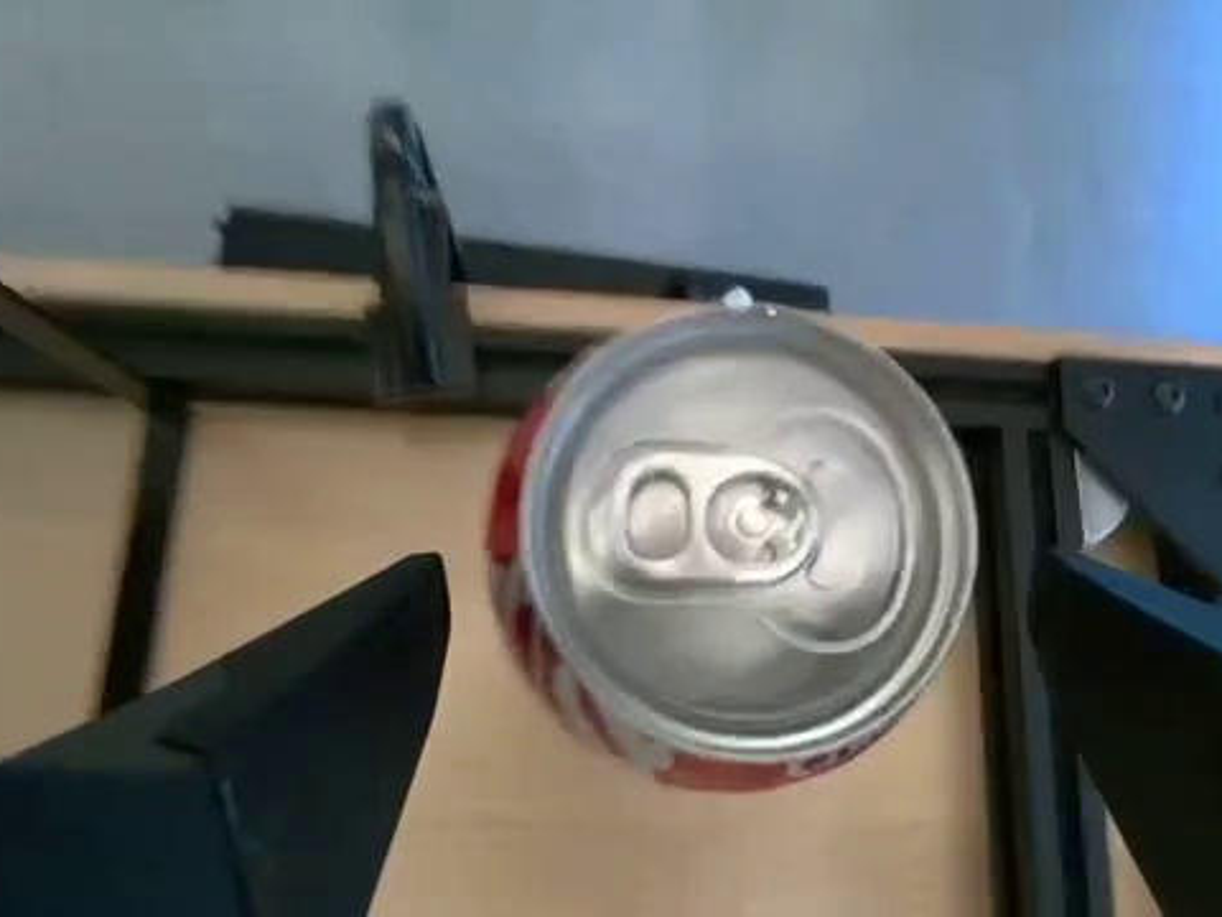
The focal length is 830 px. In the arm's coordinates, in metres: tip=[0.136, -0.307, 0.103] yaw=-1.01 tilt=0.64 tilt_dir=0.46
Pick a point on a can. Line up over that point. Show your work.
Can: at (731, 546)
Going straight down, the gripper lands at: (732, 599)
Error right in the image ≈ -0.001 m
Error up in the image ≈ 0.006 m
Image right, in the arm's axes = (cos(yaw), sin(yaw)) = (cos(-1.01), sin(-1.01)) = (0.532, -0.847)
Image up, in the arm's axes = (-sin(yaw), cos(yaw)) = (0.847, 0.532)
Move = error right × image right + error up × image up = -0.001 × (0.532, -0.847) + 0.006 × (0.847, 0.532) = (0.005, 0.004) m
Target = tip + move = (0.136, -0.307) + (0.005, 0.004) = (0.141, -0.303) m
Length of the move = √(0.005² + 0.004²) = 0.006 m
Lined up before moving (within 0.02 m)? 0.006 < 0.02, so yes
